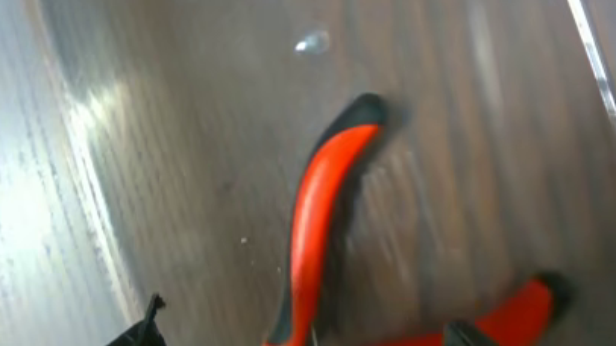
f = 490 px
Point (260, 108) has a depth from the camera of 0.157 m.
Point (172, 289) lies at a distance from point (260, 108) of about 0.064 m.
Point (370, 164) has a depth from the camera of 0.156 m.
Between point (100, 9) and point (370, 164), the distance is 0.100 m.
